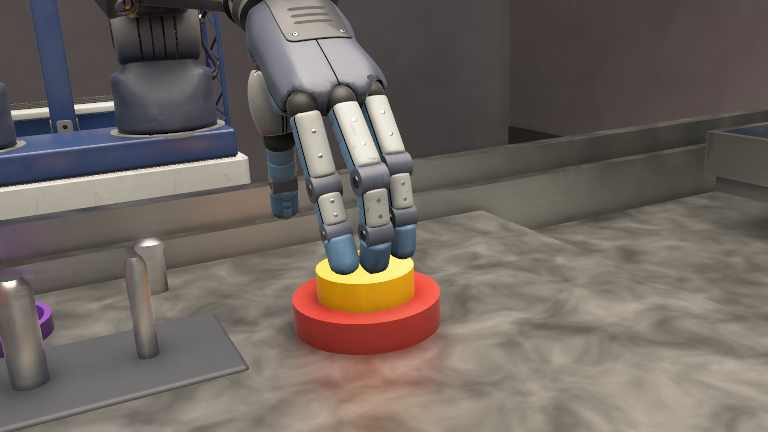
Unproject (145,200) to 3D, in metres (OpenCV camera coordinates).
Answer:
(-0.277, -0.018, 0.819)

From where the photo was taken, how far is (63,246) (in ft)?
2.531

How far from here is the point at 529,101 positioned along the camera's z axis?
5349 millimetres

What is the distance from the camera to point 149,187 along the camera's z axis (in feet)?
3.092

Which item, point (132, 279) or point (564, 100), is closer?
point (132, 279)

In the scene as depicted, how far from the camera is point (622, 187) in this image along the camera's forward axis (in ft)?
3.582

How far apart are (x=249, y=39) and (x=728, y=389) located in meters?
0.409

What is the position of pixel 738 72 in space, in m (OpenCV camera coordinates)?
(1.871, -0.757, 3.717)

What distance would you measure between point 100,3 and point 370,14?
16.396 feet

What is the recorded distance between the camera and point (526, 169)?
1027 millimetres

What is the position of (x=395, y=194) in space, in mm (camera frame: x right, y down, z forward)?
(5, -10, 316)

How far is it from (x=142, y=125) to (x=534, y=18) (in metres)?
4.605

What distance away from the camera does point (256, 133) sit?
501.1 cm

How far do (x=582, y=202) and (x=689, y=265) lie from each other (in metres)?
0.227

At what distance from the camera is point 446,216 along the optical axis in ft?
3.150

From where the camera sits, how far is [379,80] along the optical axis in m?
0.334

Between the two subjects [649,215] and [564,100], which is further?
[564,100]

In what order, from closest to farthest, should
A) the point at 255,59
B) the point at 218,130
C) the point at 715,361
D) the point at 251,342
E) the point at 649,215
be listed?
the point at 255,59
the point at 715,361
the point at 251,342
the point at 218,130
the point at 649,215

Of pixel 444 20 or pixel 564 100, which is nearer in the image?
pixel 564 100

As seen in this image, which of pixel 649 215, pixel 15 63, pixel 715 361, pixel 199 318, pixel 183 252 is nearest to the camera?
pixel 715 361

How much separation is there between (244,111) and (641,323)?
14.967ft

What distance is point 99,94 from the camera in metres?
4.501

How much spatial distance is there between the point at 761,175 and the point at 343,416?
0.698 meters
